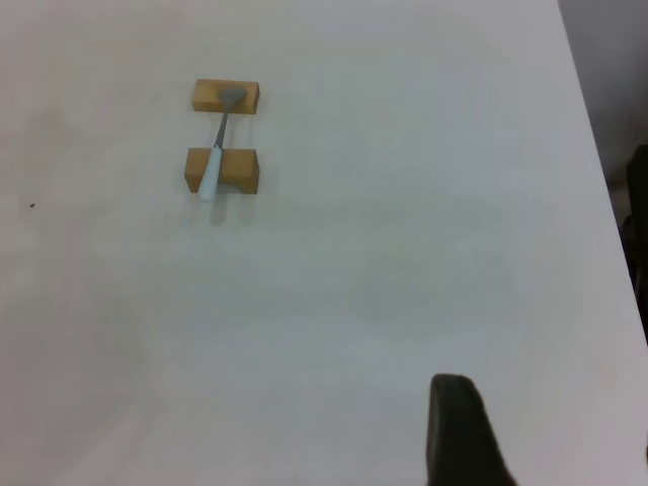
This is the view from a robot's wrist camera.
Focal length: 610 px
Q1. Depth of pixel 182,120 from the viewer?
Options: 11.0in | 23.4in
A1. 23.4in

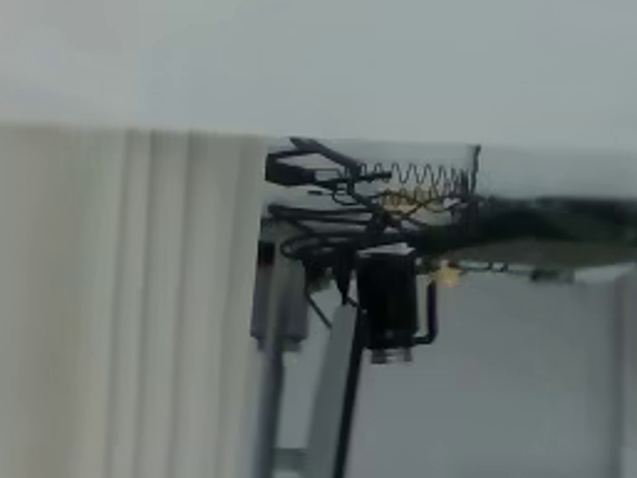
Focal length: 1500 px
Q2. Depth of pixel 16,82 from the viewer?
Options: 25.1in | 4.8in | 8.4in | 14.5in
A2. 25.1in

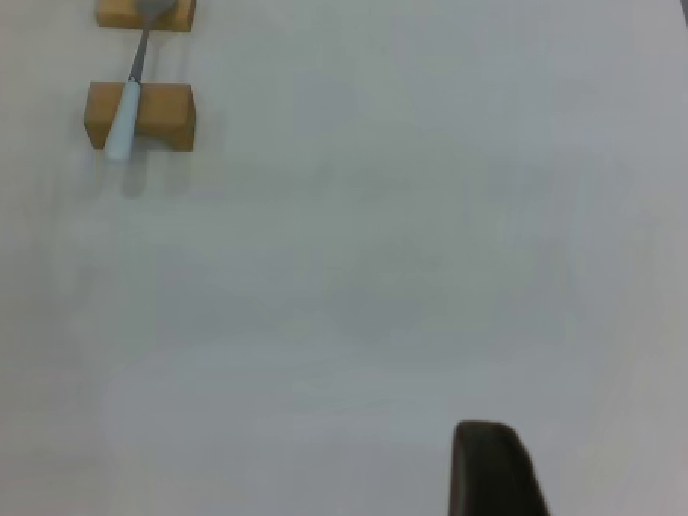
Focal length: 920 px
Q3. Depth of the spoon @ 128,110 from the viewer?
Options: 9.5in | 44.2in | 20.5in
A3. 20.5in

